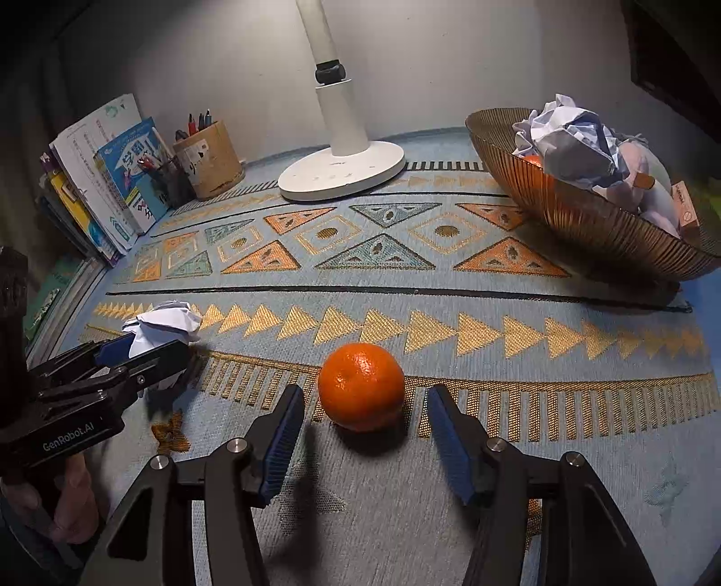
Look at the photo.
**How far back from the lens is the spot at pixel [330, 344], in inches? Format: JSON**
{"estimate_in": 6.3}

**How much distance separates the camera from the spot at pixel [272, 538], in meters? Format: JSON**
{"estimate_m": 0.097}

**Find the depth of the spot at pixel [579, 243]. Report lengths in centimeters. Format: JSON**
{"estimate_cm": 13.7}

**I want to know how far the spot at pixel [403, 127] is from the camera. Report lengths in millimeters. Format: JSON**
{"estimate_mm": 332}

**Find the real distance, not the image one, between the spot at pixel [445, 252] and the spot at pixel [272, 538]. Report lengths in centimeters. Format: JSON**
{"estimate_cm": 20.6}

